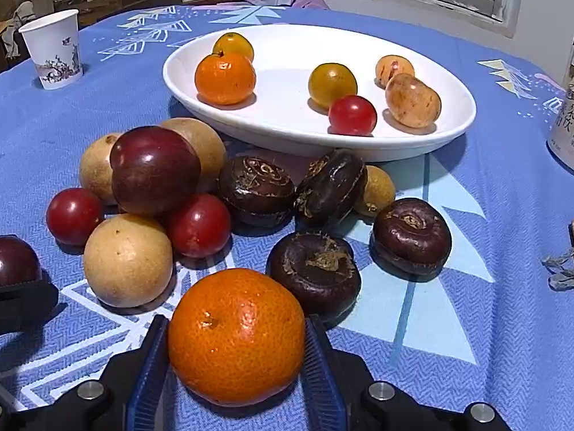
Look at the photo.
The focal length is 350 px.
> Please check if the dimpled orange near column 236, row 337's width goes beyond 7 cm. Write 1 for yes and 0 for no.
0
> What's the distance from my viewpoint to the dimpled orange near column 236, row 337, in cm?
10.1 cm
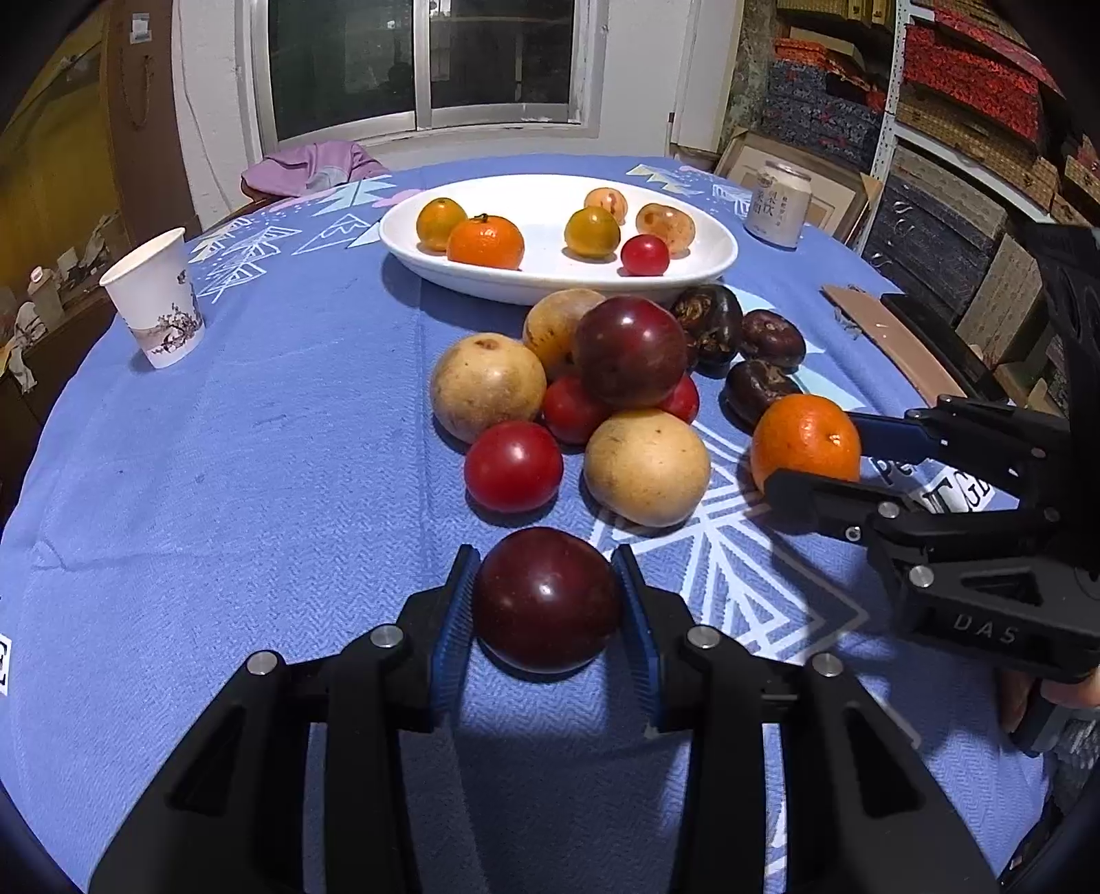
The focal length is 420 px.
> Please check if the smooth dark red plum near column 547, row 600's width goes beyond 9 cm. Write 1 for yes and 0 for no.
0
> What's the distance from my viewpoint to the smooth dark red plum near column 547, row 600, in cm?
9.4 cm
